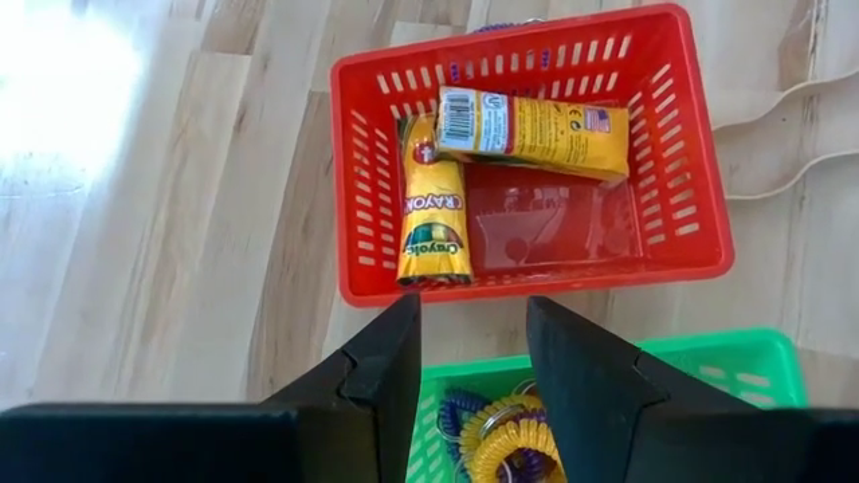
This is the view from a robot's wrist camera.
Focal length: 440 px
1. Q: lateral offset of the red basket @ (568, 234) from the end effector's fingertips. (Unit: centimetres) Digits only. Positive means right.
5.9
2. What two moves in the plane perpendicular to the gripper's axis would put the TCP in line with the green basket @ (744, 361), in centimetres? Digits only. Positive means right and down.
(11.1, 4.4)
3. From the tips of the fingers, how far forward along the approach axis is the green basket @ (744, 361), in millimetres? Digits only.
46
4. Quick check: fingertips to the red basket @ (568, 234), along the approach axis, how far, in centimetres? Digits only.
11.4
